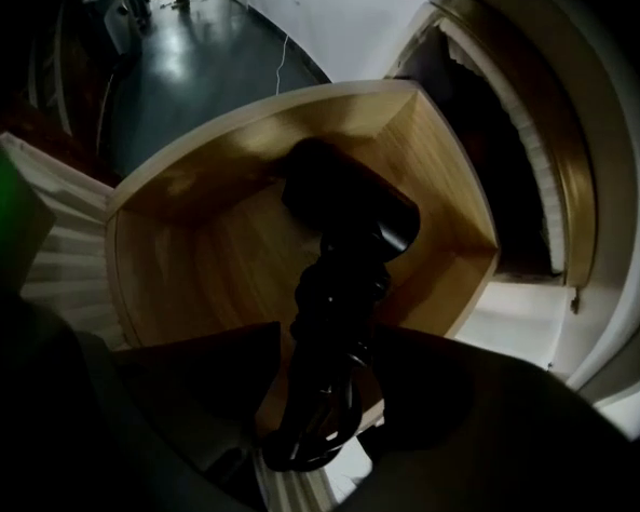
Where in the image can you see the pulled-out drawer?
(188, 256)

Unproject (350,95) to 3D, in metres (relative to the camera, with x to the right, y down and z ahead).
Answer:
(0.021, -0.115, 0.086)

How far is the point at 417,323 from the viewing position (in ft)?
0.44

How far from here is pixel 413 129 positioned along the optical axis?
0.441 ft

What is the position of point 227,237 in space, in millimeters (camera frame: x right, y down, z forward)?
(-104, -20, 168)

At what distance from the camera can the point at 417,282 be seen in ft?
0.60

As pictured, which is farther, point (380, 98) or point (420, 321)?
point (420, 321)

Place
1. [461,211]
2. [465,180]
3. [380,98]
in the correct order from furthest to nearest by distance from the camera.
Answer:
1. [461,211]
2. [465,180]
3. [380,98]

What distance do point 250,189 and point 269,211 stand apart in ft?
0.10

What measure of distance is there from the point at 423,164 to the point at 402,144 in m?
0.04

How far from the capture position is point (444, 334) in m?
0.11

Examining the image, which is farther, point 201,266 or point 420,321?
point 201,266

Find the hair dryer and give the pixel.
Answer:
(343, 207)

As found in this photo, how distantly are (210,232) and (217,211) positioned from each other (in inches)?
1.01

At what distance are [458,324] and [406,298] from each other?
6.9 cm

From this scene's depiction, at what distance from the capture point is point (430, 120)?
113mm

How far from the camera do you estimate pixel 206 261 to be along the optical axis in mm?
165

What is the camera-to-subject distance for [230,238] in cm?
16.9

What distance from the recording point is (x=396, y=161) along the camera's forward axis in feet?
0.60
